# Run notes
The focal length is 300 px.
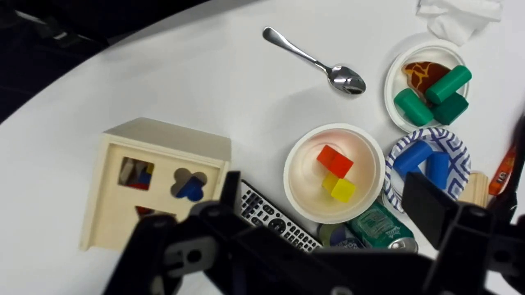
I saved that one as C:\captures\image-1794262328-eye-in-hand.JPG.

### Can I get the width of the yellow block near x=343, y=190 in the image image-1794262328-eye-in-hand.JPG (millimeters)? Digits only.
29

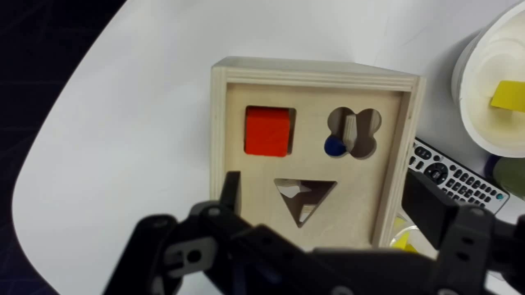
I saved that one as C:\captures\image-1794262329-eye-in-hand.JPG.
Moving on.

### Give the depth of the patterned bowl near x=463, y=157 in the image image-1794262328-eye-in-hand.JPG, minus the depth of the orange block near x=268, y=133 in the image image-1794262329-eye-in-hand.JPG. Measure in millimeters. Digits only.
274

